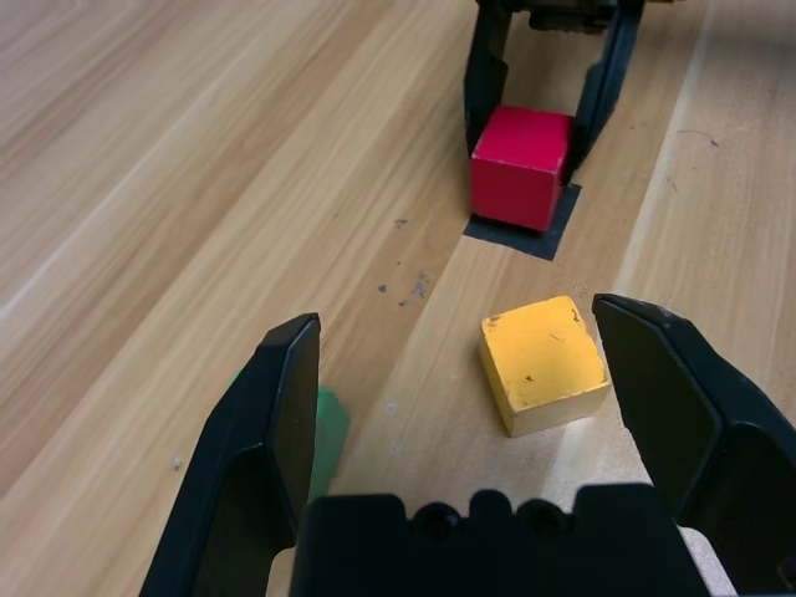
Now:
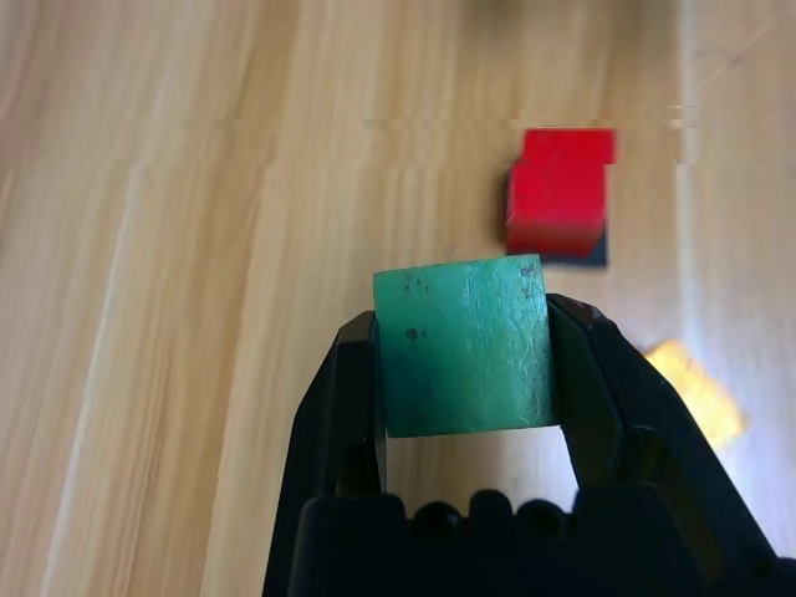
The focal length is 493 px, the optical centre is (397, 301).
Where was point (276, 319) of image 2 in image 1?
[252, 226]
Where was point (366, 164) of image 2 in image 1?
[379, 138]
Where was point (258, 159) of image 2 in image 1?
[296, 111]
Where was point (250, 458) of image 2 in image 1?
[173, 323]
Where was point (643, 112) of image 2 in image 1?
[623, 160]
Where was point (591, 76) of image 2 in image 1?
hidden
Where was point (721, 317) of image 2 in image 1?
hidden
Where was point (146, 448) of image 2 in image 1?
[93, 289]
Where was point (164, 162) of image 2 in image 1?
[224, 92]
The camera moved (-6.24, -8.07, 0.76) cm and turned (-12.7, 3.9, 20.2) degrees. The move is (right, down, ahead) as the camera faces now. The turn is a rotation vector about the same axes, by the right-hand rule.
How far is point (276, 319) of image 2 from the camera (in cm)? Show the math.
In image 1: (252, 226)
Lens distortion: small
With the camera's turn undone = (252, 226) rotated by (12.7, -3.9, -20.2) degrees = (169, 174)
Disparity in y = 174 - 319 = -145 px
Pixels from centre = 174 - 301 = -127 px
Depth = (focal length * move down - pixels from centre * move ahead) / disparity = (493 * (-8.07) - (-127) * 0.76) / (-145) = (-3978.51 - (-96.52)) / (-145) = -3881.99 / (-145) = 26.8 cm
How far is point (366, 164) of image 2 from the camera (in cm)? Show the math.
In image 1: (379, 138)
Lens distortion: small
With the camera's turn undone = (379, 138) rotated by (12.7, -3.9, -20.2) degrees = (260, 30)
Disparity in y = 30 - 164 = -134 px
Pixels from centre = 30 - 301 = -271 px
Depth = (focal length * move down - pixels from centre * move ahead) / disparity = (493 * (-8.07) - (-271) * 0.76) / (-134) = (-3978.51 - (-205.96)) / (-134) = -3772.55 / (-134) = 28.2 cm
